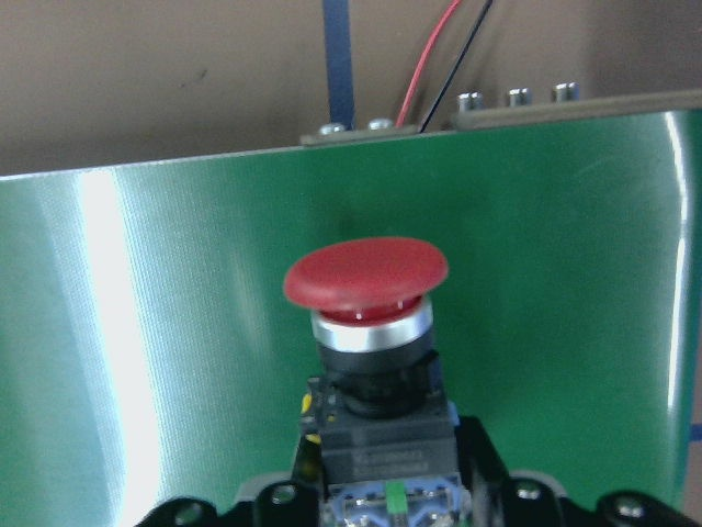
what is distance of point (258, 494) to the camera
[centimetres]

Somewhere near 11.0 cm.

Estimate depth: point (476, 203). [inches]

Roughly 6.1 in.

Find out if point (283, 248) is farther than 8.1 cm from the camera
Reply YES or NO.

YES

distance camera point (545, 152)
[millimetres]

It's 151 mm away.

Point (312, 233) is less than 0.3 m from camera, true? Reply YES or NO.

YES

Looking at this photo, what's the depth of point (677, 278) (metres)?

Somewhere near 0.162 m.

